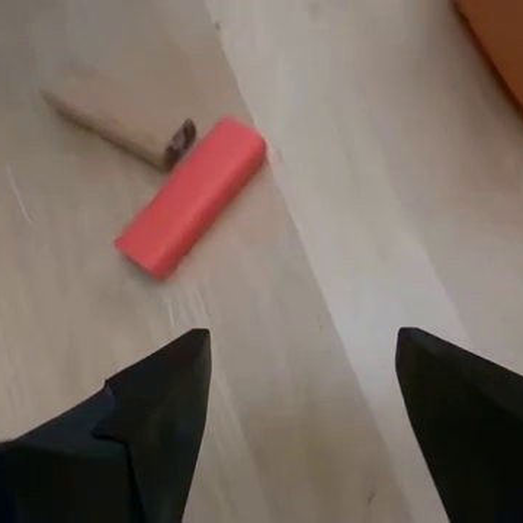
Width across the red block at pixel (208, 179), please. Approximately 2.6 centimetres.
